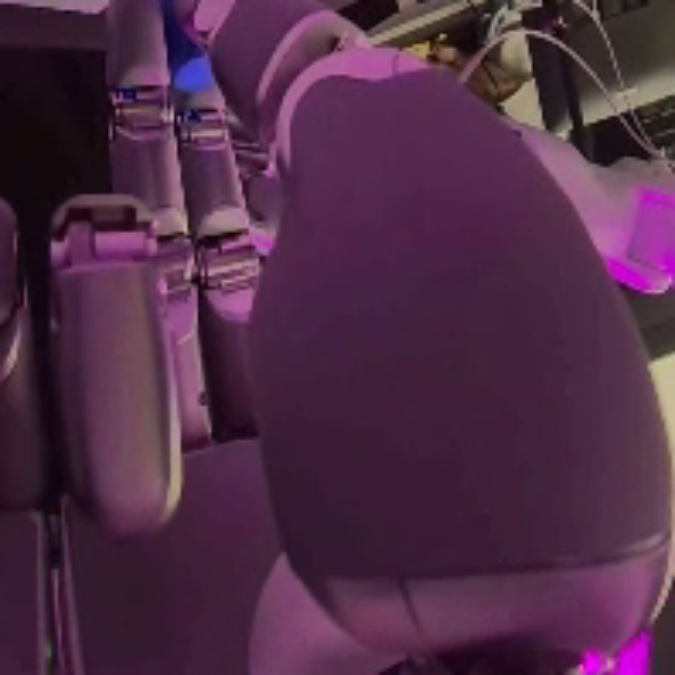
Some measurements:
### The spot at [632, 199] and the spot at [598, 59]: how much farther off is the second one, in inches?
Approx. 34.1 inches

### Depth reading at the spot at [628, 243], in inches?
Approx. 17.5 inches

### distance camera the spot at [611, 22]
In inches, please.
Approx. 48.5 inches

### Taking depth into account, what's the distance between the spot at [598, 59] and the spot at [628, 243], in inches?
Approx. 47.8 inches

### Next, the distance between the spot at [611, 22] and the spot at [632, 199]. In inches, please.
Approx. 48.2 inches

